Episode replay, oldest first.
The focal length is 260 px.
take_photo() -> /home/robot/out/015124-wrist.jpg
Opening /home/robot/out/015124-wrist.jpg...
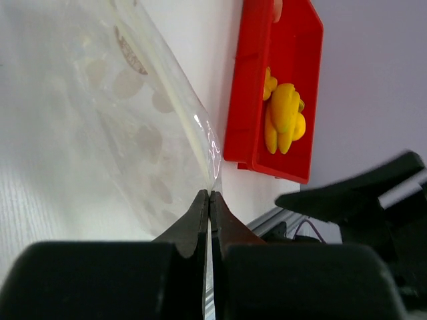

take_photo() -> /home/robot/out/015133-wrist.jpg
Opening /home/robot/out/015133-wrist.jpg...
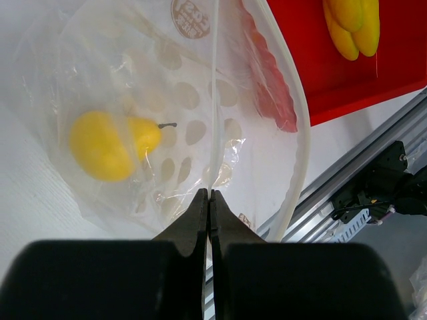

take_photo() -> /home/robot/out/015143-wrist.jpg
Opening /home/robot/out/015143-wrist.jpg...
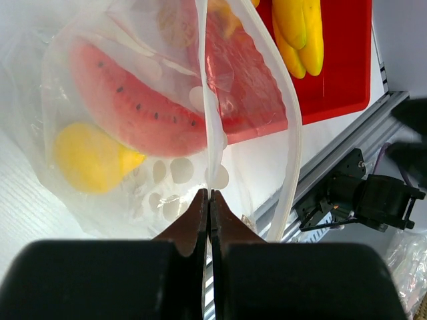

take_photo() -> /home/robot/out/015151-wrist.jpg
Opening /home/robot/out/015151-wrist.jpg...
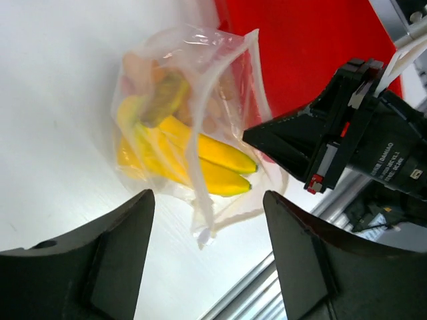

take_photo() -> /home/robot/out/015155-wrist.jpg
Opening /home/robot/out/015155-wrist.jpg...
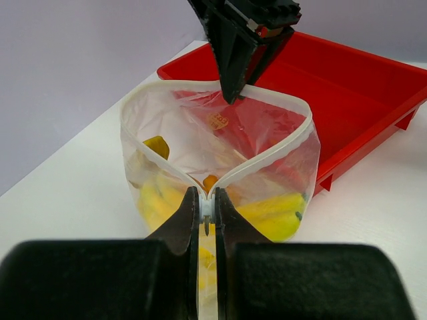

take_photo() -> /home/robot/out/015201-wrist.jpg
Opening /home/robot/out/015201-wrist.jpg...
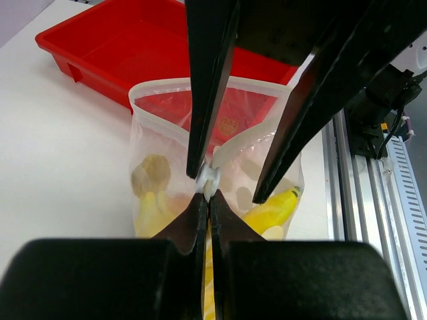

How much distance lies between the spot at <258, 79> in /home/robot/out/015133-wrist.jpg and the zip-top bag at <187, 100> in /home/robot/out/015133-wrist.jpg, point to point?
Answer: 4.2 in
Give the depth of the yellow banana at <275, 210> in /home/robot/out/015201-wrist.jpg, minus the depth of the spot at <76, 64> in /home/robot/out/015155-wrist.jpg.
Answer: -14.1 in
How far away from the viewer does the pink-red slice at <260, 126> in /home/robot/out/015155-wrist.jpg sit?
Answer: 10.7 in
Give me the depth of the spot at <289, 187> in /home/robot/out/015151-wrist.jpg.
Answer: 19.1 in
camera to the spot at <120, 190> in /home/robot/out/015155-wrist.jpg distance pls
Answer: 18.4 in
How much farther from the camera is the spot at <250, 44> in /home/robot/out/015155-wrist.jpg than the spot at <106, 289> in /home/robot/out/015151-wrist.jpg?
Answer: 5.5 in
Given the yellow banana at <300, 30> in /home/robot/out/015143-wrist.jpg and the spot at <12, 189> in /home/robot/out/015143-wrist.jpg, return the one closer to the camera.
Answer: the spot at <12, 189> in /home/robot/out/015143-wrist.jpg
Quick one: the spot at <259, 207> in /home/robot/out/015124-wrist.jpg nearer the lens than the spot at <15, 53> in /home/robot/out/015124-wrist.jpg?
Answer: no
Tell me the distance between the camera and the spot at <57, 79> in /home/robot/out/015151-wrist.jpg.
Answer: 13.9 in
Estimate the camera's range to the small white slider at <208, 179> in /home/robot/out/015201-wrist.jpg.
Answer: 5.2 in
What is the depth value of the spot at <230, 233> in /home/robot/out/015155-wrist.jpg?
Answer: 3.3 in
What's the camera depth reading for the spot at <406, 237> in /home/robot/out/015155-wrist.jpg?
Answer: 12.4 in
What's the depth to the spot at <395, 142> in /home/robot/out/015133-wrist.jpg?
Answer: 20.3 in
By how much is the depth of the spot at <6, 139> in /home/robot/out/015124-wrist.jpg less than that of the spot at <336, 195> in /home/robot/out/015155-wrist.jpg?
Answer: 5.0 in
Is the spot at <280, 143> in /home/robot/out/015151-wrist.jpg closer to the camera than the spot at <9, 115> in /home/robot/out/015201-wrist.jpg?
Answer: yes
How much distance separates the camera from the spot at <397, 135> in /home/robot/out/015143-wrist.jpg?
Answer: 24.3 in
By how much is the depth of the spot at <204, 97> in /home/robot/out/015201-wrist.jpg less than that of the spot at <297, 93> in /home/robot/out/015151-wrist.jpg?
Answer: 14.2 in
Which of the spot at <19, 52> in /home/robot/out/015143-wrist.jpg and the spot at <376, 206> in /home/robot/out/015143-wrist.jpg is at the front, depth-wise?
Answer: the spot at <19, 52> in /home/robot/out/015143-wrist.jpg
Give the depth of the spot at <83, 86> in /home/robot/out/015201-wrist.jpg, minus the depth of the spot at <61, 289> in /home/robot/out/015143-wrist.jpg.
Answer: 19.2 in
